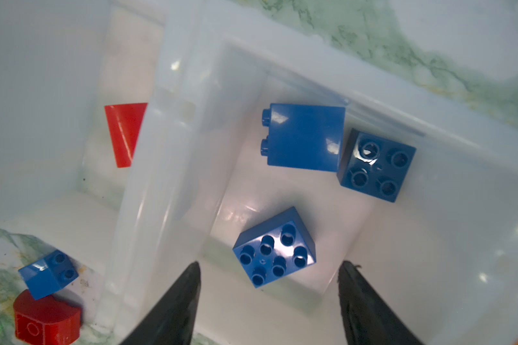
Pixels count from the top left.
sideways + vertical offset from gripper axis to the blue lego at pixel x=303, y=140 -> To center the blue lego at pixel x=303, y=140 on the tool axis, the gripper moves 0.020 m to the right and 0.041 m up.
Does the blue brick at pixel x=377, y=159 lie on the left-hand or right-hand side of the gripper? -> Should be right.
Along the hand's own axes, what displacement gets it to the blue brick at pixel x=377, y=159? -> In the end effector's own frame, reaching the blue brick at pixel x=377, y=159 takes a move of 0.062 m to the right, 0.029 m up and 0.045 m forward.
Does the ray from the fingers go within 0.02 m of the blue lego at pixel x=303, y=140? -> no
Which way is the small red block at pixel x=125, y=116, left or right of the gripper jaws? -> That's left.
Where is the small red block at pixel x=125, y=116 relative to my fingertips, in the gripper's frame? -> It's 0.076 m to the left, 0.051 m up and 0.052 m forward.
